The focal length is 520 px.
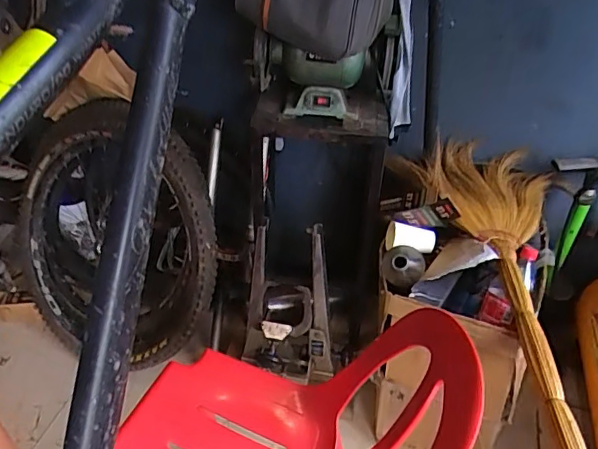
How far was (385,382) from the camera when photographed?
3.824 ft

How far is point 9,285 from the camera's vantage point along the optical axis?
1.529 metres

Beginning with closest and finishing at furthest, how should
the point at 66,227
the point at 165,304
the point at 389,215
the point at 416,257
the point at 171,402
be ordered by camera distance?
the point at 171,402 < the point at 416,257 < the point at 389,215 < the point at 165,304 < the point at 66,227

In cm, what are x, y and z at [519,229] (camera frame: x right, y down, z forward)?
(46.7, 1.1, 112.1)

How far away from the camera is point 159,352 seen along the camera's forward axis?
1.292 metres

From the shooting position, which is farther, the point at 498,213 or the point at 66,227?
the point at 66,227

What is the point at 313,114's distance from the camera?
1.106 metres

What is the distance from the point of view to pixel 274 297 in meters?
1.463

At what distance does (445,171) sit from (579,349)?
2.037 feet

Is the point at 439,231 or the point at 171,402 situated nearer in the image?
the point at 171,402

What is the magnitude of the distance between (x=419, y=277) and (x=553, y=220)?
45.0cm

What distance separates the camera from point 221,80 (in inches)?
47.55

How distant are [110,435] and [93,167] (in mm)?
1227

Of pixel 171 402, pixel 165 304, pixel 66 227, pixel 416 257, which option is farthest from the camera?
pixel 66 227

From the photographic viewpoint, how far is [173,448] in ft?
2.838

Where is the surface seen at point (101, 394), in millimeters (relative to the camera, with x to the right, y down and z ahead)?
(-94, 81, 244)

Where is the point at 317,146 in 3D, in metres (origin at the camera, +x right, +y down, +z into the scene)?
(0.043, -0.185, 1.236)

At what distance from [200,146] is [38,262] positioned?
58.0 centimetres

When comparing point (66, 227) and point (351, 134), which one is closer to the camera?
point (351, 134)

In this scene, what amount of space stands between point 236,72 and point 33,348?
39.34 inches

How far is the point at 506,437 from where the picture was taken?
1.286 metres

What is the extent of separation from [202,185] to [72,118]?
425mm

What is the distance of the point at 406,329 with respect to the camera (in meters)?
0.724
